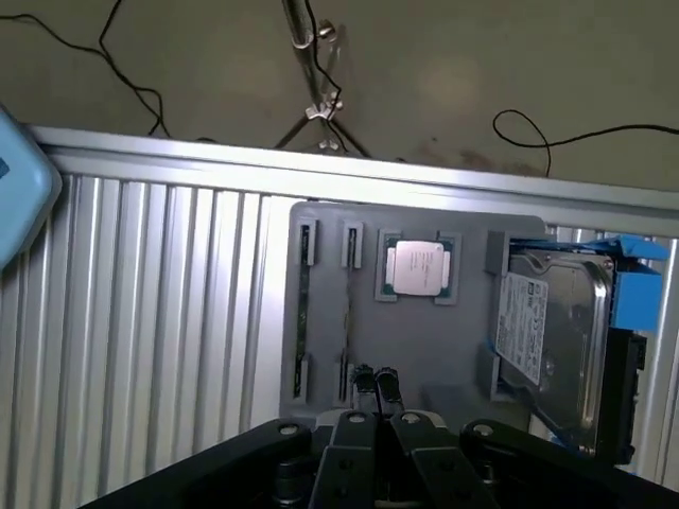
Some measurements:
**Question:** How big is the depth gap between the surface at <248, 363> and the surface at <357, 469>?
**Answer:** about 27.2 cm

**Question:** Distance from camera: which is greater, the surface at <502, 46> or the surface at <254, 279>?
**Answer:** the surface at <502, 46>

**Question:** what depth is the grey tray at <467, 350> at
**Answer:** about 33.8 cm

